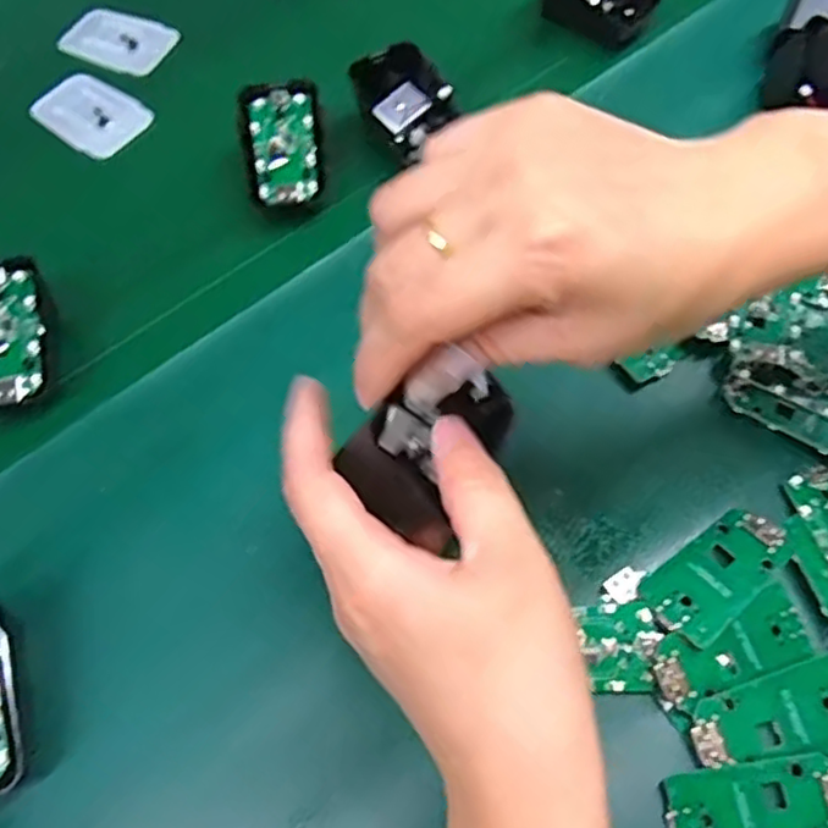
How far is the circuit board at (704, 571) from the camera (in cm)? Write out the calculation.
Endpoints: (663, 629), (772, 521)
Physical size ≈ 6.0 cm
Size in pixels = sqrt((772 - 663)^2 + (629 - 521)^2) = 153 px
Focal length ≈ 770 px
Depth = focal length * physical size / size in pixels = 770 * 6.0 / 153 = 30.2 cm
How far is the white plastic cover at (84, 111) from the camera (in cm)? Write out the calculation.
Endpoints: (54, 87), (132, 142)
Physical size ≈ 5.6 cm
Size in pixels = sqrt((132 - 54)^2 + (142 - 87)^2) = 95 px
Depth = focal length * physical size / size in pixels = 770 * 5.6 / 95 = 45.4 cm
